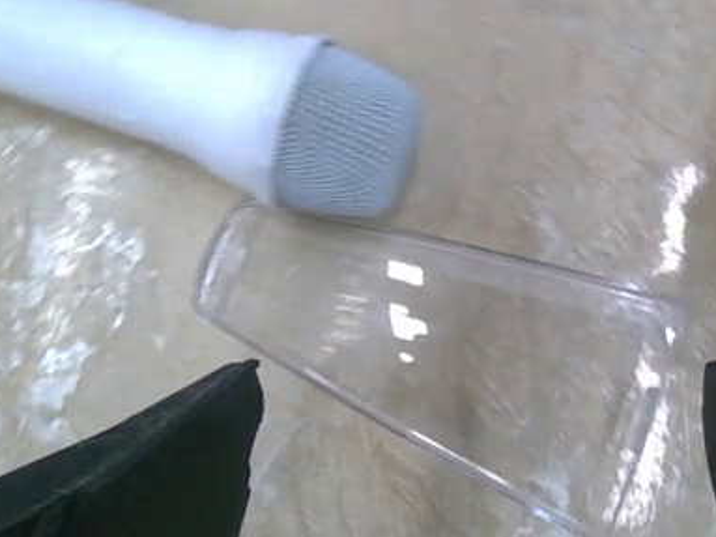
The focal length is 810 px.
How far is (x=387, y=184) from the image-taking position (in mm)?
217

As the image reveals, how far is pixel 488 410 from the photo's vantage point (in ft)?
0.797

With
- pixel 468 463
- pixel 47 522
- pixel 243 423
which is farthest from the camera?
pixel 468 463

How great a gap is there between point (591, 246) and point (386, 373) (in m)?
0.075

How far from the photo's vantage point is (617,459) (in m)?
0.239

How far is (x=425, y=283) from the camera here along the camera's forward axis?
0.248 metres

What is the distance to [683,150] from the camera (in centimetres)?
24.8

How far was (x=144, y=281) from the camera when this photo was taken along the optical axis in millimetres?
252

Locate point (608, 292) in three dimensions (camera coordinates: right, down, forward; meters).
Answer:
(0.079, 0.008, 0.245)

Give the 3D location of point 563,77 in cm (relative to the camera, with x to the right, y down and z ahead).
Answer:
(6.7, -6.2, 25.3)

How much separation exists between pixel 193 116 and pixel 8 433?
106 millimetres

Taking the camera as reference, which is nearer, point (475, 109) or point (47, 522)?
point (47, 522)

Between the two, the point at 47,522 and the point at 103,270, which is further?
the point at 103,270

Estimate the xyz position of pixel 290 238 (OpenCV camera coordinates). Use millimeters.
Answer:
(-19, -9, 251)

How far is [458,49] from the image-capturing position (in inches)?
10.05

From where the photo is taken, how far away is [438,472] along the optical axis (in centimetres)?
24.2

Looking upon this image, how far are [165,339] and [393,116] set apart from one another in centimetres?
9.6

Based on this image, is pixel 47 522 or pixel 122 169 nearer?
pixel 47 522

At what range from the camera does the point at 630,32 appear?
0.253 meters

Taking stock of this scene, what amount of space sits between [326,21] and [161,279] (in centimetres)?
9.4

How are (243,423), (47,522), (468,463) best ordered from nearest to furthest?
(47,522)
(243,423)
(468,463)

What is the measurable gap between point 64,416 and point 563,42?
0.188 metres

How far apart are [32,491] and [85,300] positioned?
6.41 inches
